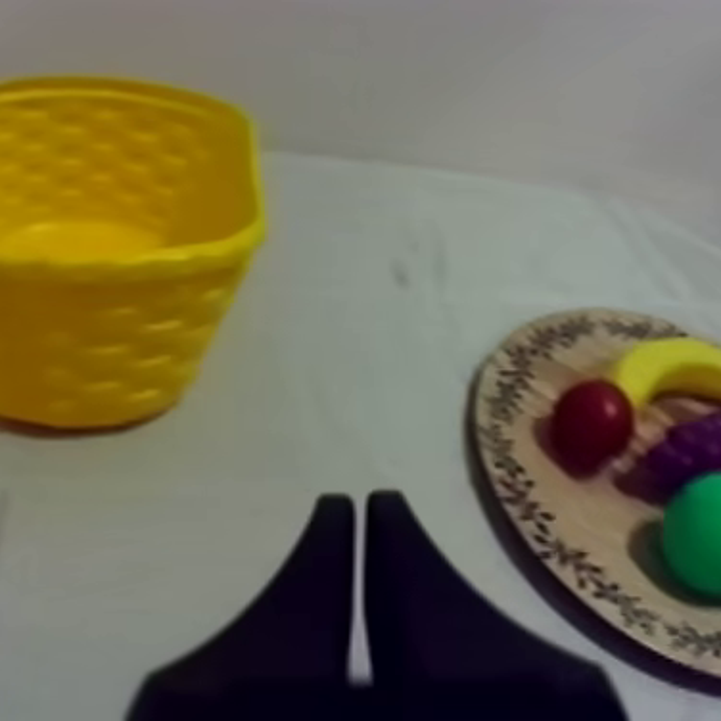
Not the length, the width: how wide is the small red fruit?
~5.2 cm

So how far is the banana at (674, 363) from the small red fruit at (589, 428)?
~12.0 cm

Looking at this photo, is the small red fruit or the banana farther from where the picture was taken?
The banana

